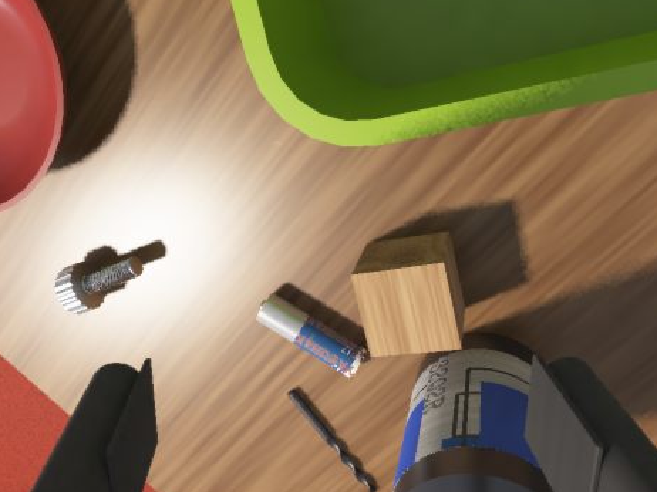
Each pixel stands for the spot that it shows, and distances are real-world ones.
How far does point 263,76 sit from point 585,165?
0.134 metres

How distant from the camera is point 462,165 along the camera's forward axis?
26.1 cm

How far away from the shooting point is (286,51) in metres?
0.196

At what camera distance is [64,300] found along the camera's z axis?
30.1 centimetres

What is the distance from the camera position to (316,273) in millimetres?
293

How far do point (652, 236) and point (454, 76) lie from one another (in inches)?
3.83

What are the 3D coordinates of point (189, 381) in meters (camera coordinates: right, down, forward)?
(-0.070, 0.068, 0.330)

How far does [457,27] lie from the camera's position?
240 mm

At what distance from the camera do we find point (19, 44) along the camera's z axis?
0.283m

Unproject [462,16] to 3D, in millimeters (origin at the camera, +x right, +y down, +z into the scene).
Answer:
(50, -85, 238)

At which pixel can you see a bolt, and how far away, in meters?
[91, 283], 0.304 meters

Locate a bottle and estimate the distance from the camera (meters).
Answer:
(477, 482), 0.199 meters

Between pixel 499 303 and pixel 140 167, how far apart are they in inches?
6.70

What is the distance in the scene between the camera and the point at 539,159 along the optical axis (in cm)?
25.3

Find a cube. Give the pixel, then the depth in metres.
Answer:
(410, 296), 0.247 metres

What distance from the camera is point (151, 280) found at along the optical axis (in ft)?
1.032

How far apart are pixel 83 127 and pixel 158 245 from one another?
0.212 feet

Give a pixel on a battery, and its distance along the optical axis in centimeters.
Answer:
(310, 334), 28.9 centimeters
